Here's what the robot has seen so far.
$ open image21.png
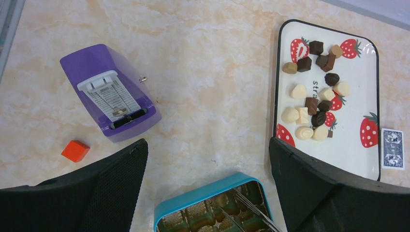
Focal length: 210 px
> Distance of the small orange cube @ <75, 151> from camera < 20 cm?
no
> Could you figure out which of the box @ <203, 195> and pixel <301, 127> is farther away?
pixel <301, 127>
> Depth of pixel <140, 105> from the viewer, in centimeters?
28.6 cm
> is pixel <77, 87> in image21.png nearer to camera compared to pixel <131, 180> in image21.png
no
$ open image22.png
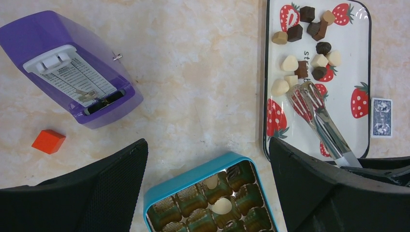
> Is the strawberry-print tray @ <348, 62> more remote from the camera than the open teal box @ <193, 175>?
yes
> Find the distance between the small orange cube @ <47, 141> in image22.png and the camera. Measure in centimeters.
28.0 cm
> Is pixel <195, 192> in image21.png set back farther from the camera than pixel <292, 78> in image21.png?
no
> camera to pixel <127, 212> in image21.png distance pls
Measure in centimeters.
11.1 cm
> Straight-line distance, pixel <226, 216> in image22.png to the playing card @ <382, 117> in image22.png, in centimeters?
41.3 cm
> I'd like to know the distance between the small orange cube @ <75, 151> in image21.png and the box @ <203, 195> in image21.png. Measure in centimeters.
20.6 cm
